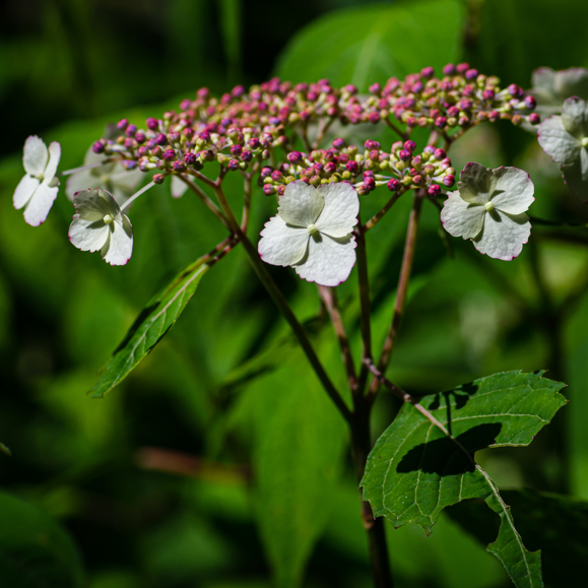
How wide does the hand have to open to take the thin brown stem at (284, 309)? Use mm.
2 mm
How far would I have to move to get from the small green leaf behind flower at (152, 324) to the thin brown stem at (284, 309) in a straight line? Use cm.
2.3 cm
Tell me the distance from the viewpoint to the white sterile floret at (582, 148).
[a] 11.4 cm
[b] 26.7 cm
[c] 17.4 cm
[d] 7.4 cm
c
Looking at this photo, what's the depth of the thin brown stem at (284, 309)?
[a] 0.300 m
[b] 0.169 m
b
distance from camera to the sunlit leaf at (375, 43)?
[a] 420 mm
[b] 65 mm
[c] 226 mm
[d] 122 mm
c
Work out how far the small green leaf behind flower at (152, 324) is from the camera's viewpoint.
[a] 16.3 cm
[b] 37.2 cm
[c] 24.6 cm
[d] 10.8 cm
a
